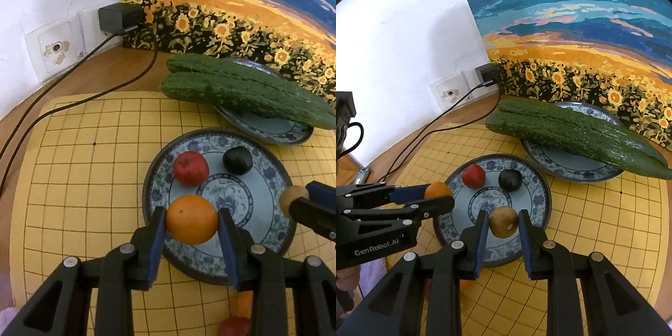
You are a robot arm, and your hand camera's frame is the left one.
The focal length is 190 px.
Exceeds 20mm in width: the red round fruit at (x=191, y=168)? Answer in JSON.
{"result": true}
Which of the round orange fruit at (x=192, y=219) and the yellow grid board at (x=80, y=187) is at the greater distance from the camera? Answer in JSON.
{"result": "yellow grid board"}
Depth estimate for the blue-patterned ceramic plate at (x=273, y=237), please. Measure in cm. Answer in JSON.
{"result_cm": 15.8}
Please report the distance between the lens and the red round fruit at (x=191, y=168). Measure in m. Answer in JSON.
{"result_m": 0.151}
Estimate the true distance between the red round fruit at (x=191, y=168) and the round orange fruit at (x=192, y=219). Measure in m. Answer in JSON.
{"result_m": 0.054}
